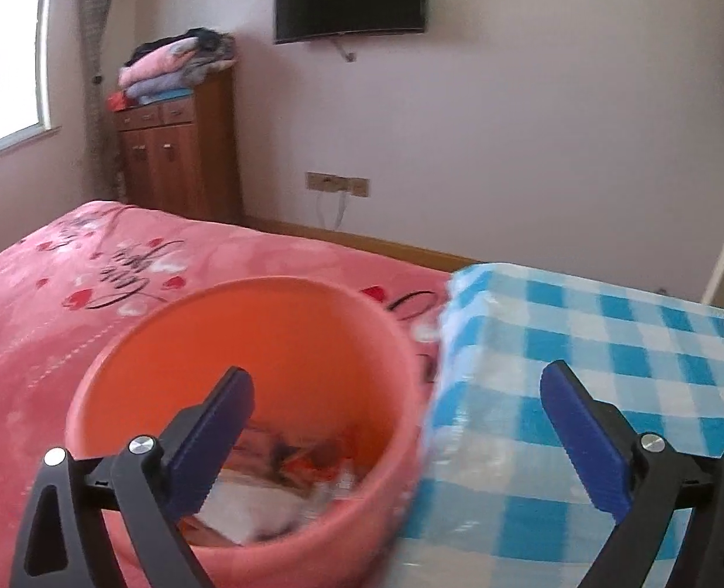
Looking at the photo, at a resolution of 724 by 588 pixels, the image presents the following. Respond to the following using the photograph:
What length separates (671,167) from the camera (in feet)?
3.146

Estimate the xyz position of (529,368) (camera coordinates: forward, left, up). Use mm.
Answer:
(354, -180, -83)

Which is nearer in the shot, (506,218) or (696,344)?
(696,344)

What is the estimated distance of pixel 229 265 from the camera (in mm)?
730

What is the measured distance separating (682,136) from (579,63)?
0.513m

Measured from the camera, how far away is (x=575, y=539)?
19.5cm

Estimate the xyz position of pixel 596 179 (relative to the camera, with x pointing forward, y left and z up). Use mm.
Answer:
(1153, -924, 446)

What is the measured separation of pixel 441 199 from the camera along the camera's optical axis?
1511mm

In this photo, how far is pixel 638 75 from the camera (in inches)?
33.34

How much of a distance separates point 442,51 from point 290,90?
2.498 feet

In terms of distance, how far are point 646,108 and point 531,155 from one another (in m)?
0.540

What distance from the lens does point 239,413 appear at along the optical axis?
0.341 ft

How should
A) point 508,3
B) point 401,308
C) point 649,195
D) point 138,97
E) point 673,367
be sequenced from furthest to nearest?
point 138,97 → point 649,195 → point 508,3 → point 401,308 → point 673,367

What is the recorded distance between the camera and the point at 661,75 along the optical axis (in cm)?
79.3

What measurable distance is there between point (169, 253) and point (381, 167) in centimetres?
106.2

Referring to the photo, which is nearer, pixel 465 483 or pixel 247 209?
pixel 465 483

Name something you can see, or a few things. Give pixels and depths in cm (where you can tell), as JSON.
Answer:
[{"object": "wooden cabinet", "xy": [185, 149], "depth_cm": 160.9}, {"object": "pink bedspread", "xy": [21, 319]}, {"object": "orange basin", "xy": [308, 342], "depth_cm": 28.2}]

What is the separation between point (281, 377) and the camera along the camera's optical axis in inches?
11.72
